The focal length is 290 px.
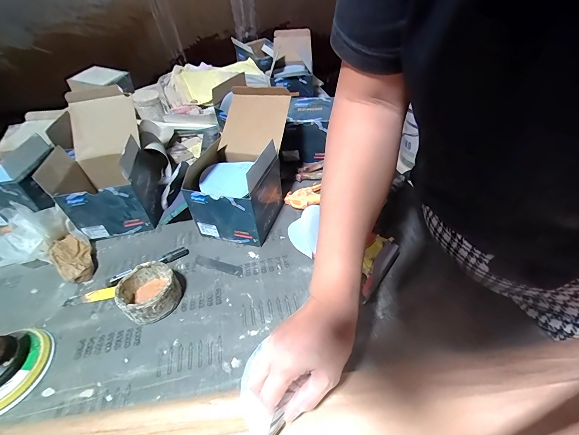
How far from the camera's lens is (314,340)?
259 millimetres

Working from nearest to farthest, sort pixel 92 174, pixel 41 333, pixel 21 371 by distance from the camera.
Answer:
pixel 21 371 → pixel 41 333 → pixel 92 174

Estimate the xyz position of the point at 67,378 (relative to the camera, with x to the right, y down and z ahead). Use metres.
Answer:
(-0.293, 0.212, 0.378)

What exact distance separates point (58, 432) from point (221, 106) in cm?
66.8

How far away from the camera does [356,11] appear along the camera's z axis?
0.250 metres

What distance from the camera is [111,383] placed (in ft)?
1.211

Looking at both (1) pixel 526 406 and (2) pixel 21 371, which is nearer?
(1) pixel 526 406

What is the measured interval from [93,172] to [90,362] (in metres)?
0.408

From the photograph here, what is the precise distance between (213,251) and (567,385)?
0.501m

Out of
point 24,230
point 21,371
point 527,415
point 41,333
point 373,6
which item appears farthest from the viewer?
point 24,230

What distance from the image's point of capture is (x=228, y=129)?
22.40 inches

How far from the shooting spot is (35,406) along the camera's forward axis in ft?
1.168

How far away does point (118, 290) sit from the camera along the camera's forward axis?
0.426 metres

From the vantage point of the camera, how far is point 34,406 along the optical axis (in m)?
0.357

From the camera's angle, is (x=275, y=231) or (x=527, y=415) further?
(x=275, y=231)

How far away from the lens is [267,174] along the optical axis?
1.631 ft

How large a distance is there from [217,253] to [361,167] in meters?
0.326

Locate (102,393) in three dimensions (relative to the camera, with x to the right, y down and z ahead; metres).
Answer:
(-0.237, 0.222, 0.362)

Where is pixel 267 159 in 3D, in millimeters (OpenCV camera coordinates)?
(-38, -98, 486)

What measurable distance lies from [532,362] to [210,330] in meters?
0.389

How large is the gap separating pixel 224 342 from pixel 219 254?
0.166 meters

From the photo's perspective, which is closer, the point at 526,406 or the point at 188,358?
the point at 526,406

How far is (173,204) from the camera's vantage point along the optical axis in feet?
1.949
